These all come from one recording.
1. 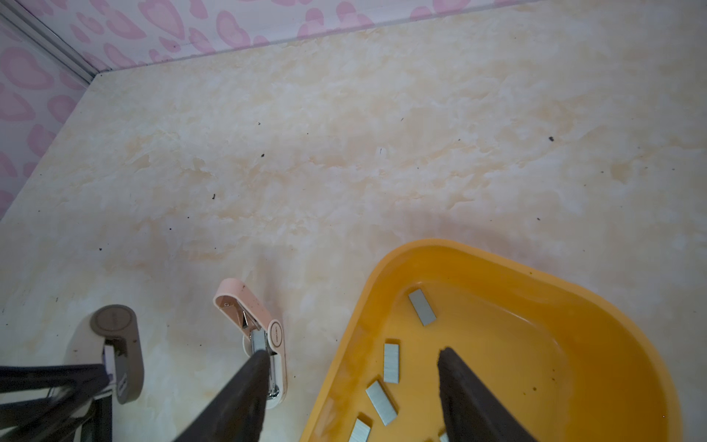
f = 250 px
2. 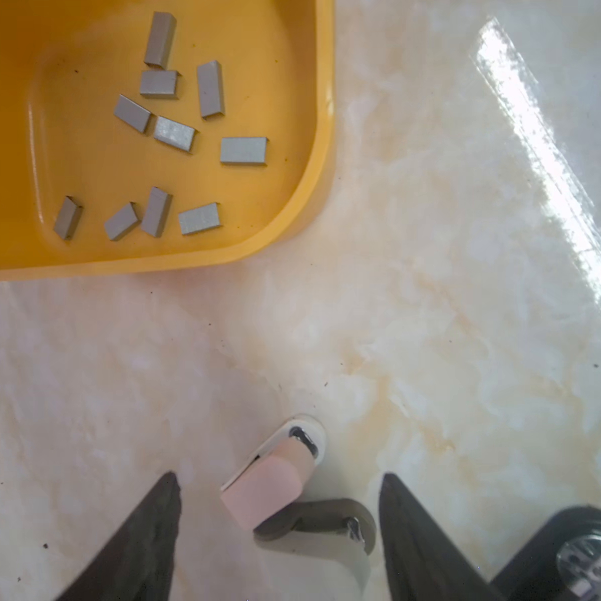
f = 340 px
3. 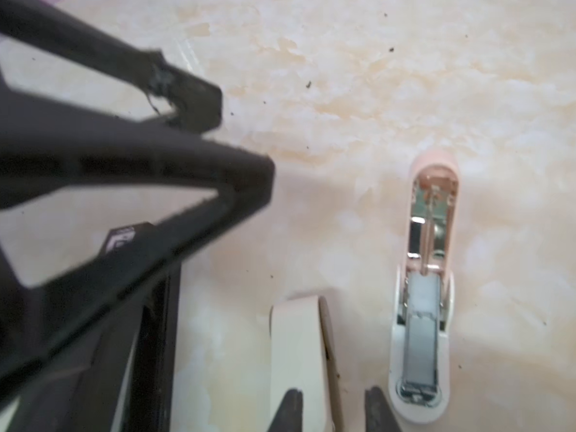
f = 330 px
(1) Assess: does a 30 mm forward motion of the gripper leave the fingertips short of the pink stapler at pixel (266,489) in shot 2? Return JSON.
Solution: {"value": true}
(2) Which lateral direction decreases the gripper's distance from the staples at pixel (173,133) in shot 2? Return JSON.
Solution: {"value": "left"}
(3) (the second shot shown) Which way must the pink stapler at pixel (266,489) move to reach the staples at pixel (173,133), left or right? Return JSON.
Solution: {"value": "left"}
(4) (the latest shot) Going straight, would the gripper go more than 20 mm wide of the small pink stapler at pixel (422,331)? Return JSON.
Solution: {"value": true}
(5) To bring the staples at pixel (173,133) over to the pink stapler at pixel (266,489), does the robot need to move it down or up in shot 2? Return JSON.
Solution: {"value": "down"}
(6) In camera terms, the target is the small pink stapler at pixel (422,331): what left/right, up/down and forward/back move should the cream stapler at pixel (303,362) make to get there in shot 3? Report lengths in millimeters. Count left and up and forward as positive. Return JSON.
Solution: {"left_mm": -53, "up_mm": 6, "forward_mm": 17}
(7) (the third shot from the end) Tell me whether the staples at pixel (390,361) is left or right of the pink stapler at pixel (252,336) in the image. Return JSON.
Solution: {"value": "right"}
